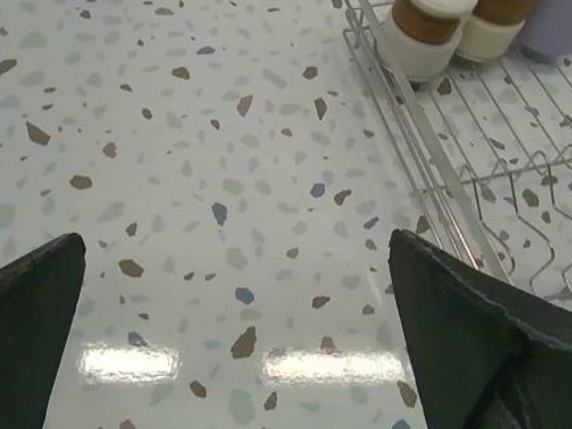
Euclidean distance to the dish rack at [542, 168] from fingertips (meters): 0.435
